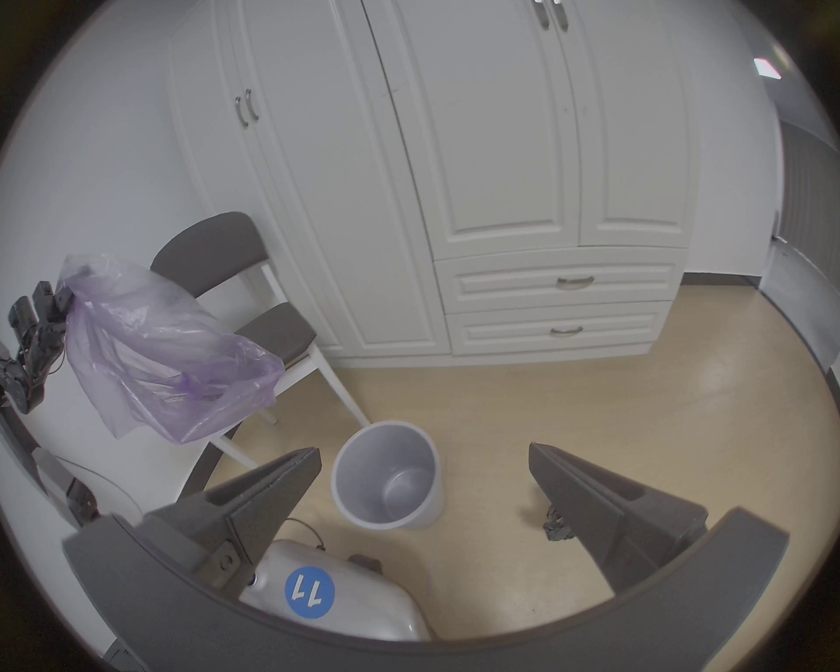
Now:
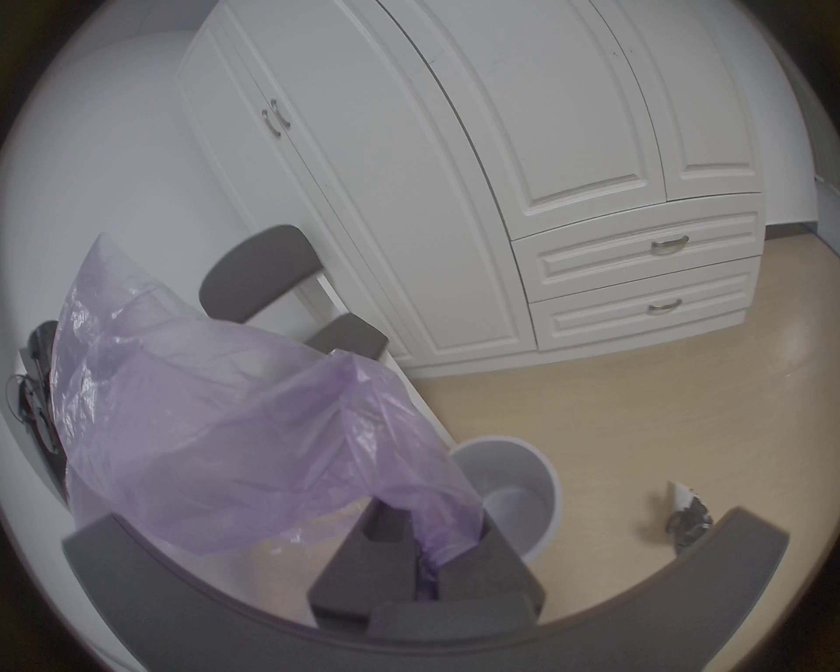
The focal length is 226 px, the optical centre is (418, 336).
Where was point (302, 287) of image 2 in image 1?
[248, 274]
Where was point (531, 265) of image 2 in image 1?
[449, 283]
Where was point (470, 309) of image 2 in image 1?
[395, 312]
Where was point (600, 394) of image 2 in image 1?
[499, 397]
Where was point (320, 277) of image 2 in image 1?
[265, 266]
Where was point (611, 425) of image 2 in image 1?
[505, 424]
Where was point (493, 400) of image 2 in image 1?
[409, 393]
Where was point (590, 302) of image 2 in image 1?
[498, 320]
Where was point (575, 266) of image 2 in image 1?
[487, 288]
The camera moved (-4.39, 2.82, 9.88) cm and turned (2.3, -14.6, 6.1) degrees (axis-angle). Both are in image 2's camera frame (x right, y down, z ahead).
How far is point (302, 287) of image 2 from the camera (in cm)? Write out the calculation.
Same point in image 1: (248, 274)
Lens distortion: too large to triangulate
Depth: about 80.3 cm
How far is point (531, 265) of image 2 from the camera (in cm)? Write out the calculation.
Same point in image 1: (449, 283)
Lens distortion: too large to triangulate
Depth: about 50.9 cm
